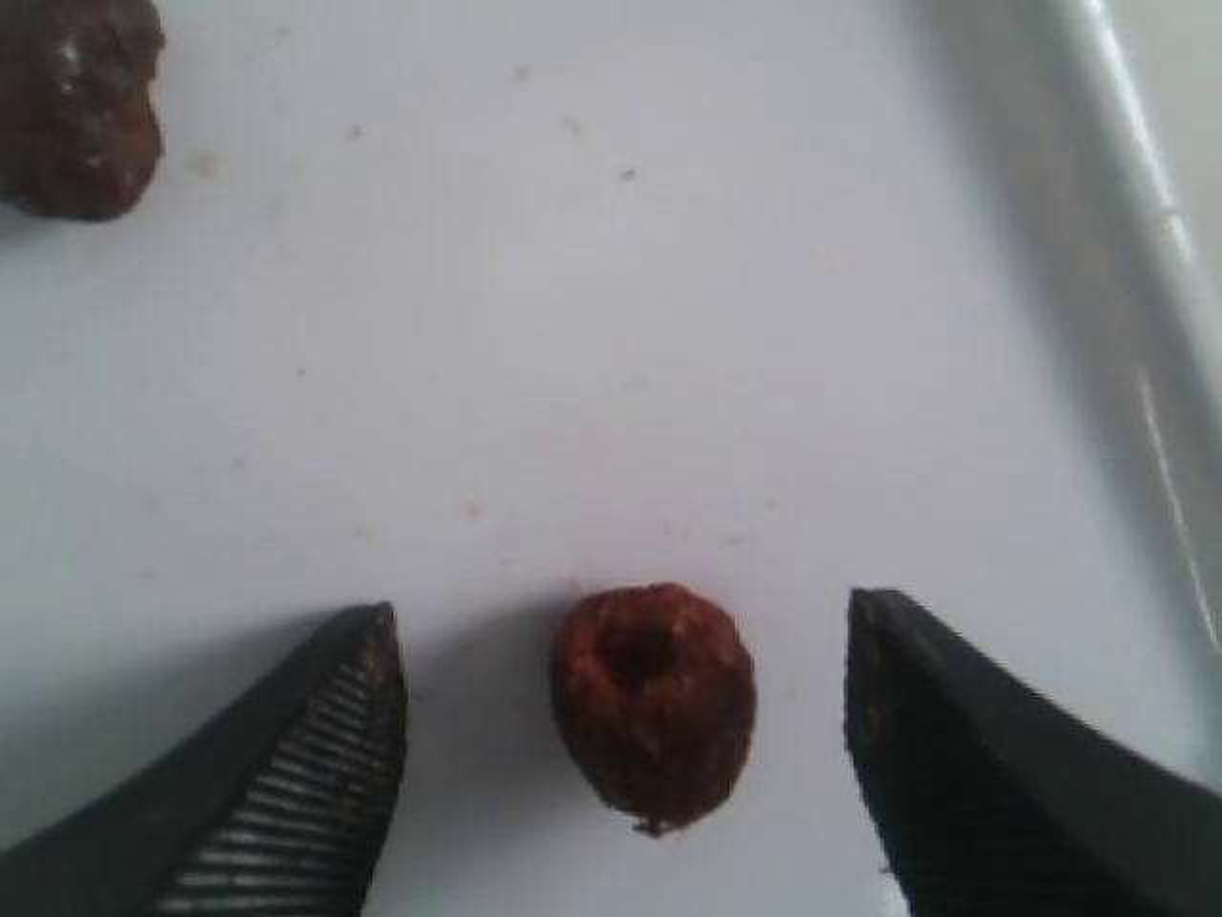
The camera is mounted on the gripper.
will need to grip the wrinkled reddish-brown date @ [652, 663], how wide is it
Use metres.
0.024
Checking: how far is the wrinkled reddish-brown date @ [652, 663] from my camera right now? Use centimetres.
10.9
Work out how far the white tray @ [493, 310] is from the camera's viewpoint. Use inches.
4.5
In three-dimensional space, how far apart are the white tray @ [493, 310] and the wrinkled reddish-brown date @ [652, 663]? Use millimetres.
46
